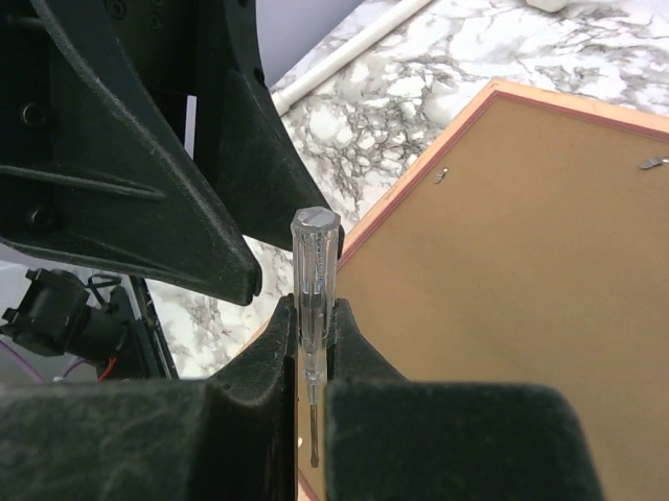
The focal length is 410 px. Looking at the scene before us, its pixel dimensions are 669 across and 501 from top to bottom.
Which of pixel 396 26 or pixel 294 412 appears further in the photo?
pixel 396 26

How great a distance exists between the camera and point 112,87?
103 millimetres

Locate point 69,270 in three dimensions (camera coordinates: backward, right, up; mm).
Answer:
(-505, -334, -22)

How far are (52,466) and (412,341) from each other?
13.28 inches

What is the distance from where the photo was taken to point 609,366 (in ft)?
0.901

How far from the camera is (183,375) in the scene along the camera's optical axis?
0.471m

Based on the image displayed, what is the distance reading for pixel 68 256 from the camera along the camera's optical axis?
0.117 metres

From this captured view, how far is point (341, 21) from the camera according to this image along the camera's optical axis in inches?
30.13

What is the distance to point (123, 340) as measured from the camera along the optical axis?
537mm

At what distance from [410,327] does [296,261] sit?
0.855 feet

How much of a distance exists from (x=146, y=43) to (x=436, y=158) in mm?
338

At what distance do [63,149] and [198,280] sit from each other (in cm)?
5.9

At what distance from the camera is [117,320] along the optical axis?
54.5cm

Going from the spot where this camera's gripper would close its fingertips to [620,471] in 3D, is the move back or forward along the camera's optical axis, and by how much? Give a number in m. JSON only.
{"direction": "forward", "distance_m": 0.095}

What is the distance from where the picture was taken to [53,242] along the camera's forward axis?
0.395 ft

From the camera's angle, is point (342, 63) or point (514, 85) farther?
point (342, 63)

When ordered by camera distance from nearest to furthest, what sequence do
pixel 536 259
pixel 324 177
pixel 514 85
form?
pixel 536 259 < pixel 514 85 < pixel 324 177

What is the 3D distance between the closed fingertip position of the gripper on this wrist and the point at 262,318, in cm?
32.2

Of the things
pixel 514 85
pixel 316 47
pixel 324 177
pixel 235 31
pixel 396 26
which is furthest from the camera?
pixel 316 47

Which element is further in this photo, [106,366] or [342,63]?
[342,63]

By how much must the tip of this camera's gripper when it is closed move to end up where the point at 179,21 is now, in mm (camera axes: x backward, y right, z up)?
(-5, -54, 108)

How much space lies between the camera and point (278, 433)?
0.244ft

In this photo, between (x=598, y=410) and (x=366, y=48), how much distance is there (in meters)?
0.568

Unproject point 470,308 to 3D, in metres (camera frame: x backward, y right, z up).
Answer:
(-0.341, 0.111, -0.046)

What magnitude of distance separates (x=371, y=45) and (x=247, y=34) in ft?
1.737

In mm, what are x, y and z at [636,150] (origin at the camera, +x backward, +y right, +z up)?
(-341, 252, 87)

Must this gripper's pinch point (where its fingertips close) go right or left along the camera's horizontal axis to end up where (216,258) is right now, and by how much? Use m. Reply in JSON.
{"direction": "left", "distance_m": 0.026}
